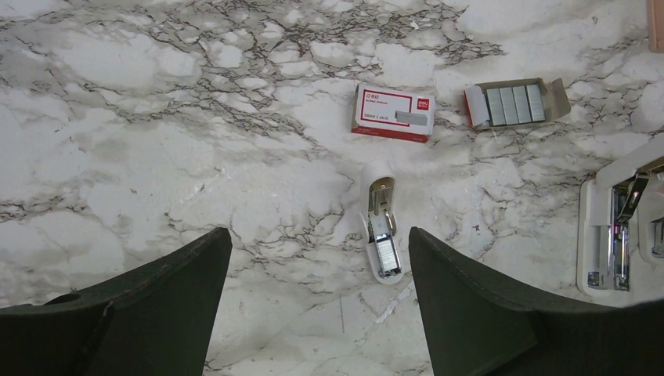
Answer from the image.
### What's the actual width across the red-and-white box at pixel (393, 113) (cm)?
About 3.9 centimetres.

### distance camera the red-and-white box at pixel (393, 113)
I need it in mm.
About 287 millimetres from the camera.

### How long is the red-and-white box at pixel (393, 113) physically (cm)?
Maybe 6.8 centimetres.

